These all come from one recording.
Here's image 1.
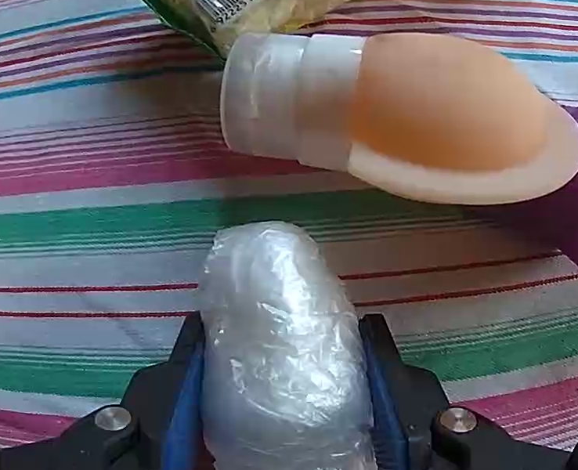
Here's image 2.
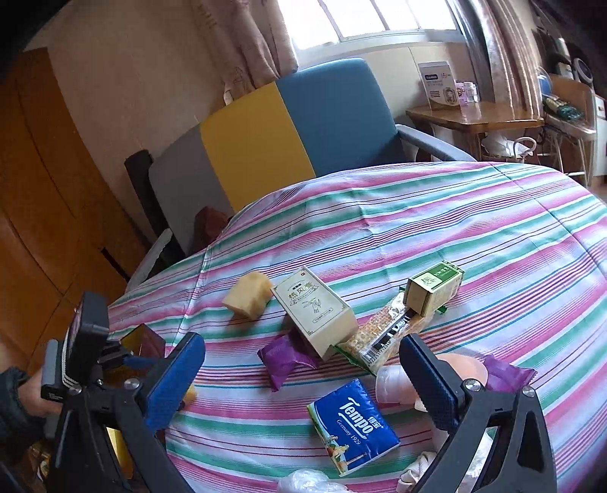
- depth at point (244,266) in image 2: 42.1cm
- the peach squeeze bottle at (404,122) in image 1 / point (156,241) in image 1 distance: 7.7cm
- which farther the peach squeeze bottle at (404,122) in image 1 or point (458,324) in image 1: point (458,324) in image 1
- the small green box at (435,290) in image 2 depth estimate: 18.3cm
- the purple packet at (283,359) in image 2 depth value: 21.8cm
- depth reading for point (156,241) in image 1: 13.6cm
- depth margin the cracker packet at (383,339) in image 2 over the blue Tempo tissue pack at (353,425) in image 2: 4.9cm
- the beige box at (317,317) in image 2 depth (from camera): 22.1cm
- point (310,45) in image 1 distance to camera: 11.2cm
